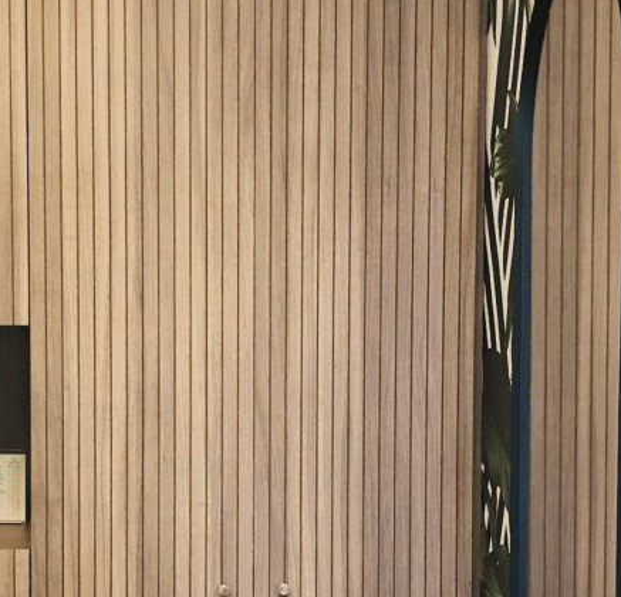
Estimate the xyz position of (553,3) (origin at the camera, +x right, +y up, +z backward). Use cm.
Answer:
(39, 48, -209)

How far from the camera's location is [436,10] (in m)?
2.53

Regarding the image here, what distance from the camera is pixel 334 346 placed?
2497 millimetres

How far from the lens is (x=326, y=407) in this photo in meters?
2.49

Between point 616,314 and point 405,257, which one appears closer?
point 616,314

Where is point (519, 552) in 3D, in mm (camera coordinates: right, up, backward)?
(366, -445, -2175)

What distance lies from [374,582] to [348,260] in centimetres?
65

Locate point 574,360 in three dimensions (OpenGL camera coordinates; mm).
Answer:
(395, -94, -1883)

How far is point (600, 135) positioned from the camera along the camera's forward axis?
181 centimetres

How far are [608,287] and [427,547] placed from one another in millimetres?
918

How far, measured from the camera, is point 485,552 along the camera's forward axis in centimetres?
247

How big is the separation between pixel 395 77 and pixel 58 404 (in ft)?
3.05

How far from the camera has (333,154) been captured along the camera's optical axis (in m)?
2.51

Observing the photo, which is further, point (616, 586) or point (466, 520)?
point (466, 520)

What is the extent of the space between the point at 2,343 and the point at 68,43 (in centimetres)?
72

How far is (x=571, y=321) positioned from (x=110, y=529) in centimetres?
105

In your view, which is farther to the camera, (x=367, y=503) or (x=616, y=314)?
(x=367, y=503)

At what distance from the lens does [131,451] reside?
2.45m

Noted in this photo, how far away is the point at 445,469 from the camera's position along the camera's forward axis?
98.6 inches

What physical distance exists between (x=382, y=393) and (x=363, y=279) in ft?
0.76

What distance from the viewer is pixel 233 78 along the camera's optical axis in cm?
250
